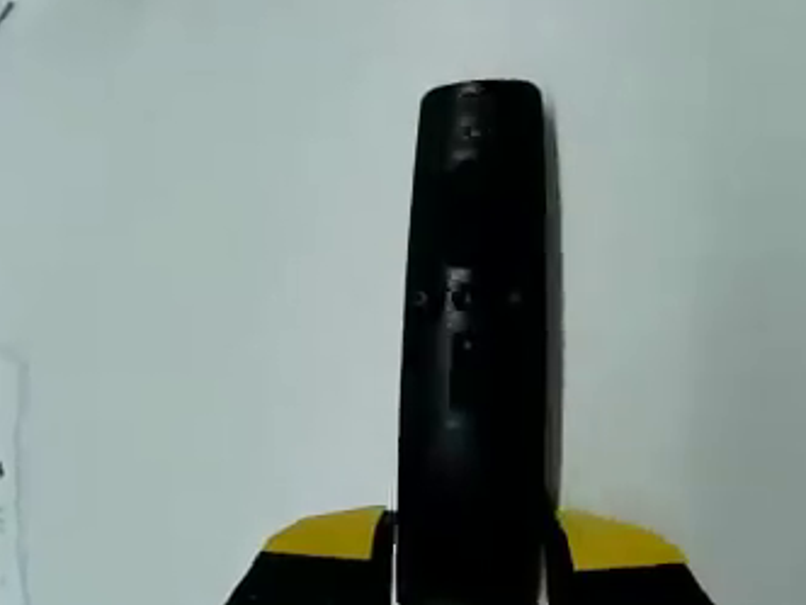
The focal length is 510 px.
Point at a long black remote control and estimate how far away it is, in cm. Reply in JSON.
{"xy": [477, 516], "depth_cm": 10.3}
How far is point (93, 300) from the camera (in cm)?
17.8
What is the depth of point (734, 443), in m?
0.118
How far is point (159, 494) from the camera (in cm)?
14.6
